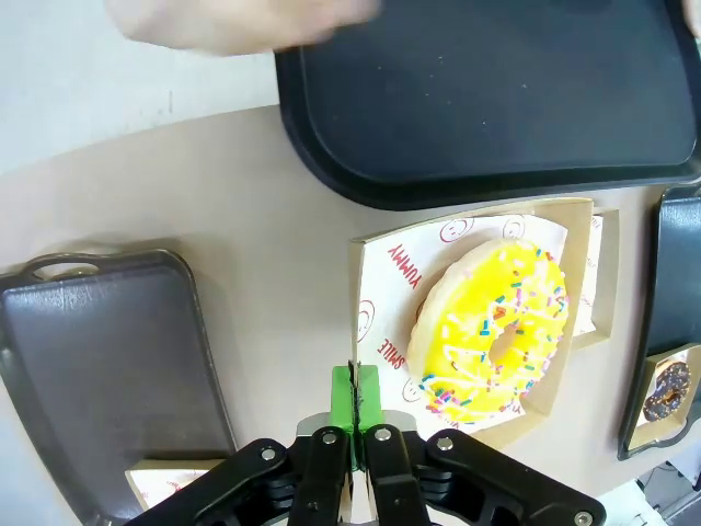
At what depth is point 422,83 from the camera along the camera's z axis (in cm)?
31.8

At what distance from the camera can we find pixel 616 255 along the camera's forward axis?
0.370 meters

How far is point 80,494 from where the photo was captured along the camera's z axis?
0.387 meters

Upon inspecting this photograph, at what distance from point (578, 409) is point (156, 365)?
49.2cm

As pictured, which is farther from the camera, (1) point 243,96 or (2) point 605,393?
(2) point 605,393

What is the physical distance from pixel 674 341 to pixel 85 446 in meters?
0.777

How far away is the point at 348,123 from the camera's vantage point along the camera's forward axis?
1.054 ft

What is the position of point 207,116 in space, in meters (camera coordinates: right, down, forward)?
(-0.123, -0.131, 0.311)

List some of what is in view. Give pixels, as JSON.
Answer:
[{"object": "yellow donut", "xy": [493, 334]}]

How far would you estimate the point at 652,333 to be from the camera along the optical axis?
1.313ft

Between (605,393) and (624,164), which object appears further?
(605,393)

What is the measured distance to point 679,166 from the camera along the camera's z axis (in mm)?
357

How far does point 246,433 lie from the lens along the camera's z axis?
384 millimetres

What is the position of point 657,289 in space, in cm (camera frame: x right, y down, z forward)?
(38.0, 2.7, 38.6)

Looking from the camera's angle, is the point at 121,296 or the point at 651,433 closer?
the point at 121,296

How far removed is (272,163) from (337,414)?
0.256 metres

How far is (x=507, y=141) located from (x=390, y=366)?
0.845ft

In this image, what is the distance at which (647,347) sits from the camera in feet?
1.279
